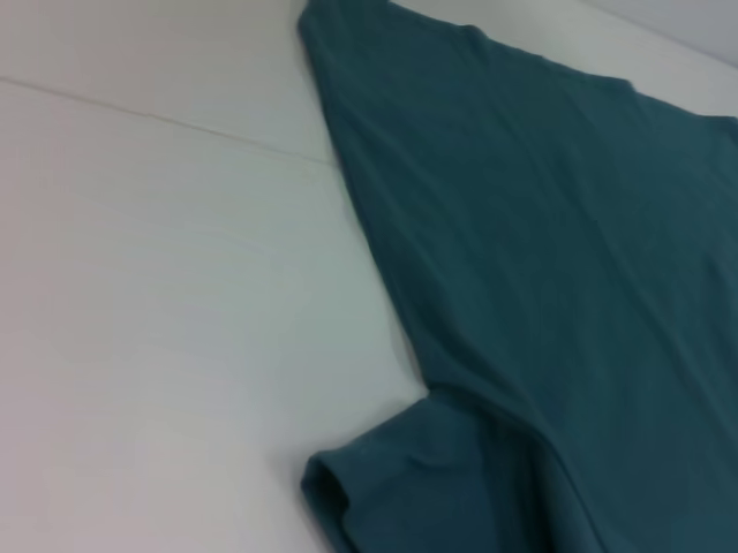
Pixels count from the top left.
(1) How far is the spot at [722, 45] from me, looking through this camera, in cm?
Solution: 105.9 cm
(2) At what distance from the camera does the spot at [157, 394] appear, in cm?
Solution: 21.9 cm
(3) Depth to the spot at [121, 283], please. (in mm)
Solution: 246 mm
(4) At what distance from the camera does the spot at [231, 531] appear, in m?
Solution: 0.196 m
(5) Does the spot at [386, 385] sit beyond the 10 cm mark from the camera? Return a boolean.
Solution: true
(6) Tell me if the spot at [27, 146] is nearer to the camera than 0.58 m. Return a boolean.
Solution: true
